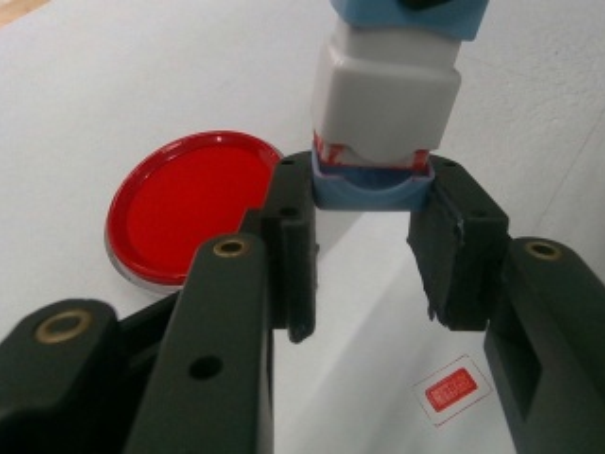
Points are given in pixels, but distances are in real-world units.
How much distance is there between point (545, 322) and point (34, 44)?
36.3 cm

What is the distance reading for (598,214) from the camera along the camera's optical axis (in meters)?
0.148

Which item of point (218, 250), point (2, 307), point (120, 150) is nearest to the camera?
point (218, 250)

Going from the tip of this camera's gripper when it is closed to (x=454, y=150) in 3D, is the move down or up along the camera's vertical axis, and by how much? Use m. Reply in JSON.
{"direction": "up", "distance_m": 0.030}

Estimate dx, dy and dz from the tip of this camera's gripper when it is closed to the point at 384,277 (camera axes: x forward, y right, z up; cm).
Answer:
(4.5, 1.7, -2.3)

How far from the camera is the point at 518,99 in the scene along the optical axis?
190 mm

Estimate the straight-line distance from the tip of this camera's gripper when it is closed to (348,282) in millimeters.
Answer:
53

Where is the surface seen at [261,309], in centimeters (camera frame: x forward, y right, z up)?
(6.3, -0.6, -1.3)

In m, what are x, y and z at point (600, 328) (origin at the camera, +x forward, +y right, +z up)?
(0.054, 0.042, -0.014)

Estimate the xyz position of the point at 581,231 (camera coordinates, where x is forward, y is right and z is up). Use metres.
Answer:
(0.146, 0.105, -0.002)

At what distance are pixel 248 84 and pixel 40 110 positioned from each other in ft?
0.417

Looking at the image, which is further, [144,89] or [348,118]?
[144,89]

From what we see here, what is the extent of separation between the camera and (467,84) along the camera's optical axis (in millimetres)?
203

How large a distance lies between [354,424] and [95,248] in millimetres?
133

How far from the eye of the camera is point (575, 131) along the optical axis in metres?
0.173

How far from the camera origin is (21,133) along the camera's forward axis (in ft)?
0.806

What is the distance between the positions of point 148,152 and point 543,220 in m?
0.187

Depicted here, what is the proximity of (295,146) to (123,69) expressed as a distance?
14.1cm

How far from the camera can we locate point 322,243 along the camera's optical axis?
0.544 feet

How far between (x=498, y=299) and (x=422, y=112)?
0.041 meters

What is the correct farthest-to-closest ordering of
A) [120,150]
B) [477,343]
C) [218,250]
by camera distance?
[120,150] > [477,343] > [218,250]

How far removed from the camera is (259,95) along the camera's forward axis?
22.7 centimetres

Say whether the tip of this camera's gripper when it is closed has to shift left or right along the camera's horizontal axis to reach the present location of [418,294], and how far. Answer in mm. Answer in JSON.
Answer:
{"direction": "right", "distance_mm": 28}

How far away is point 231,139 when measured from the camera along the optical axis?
188 mm

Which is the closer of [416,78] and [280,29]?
[416,78]

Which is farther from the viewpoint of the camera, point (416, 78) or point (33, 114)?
point (33, 114)

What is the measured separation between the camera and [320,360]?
139mm
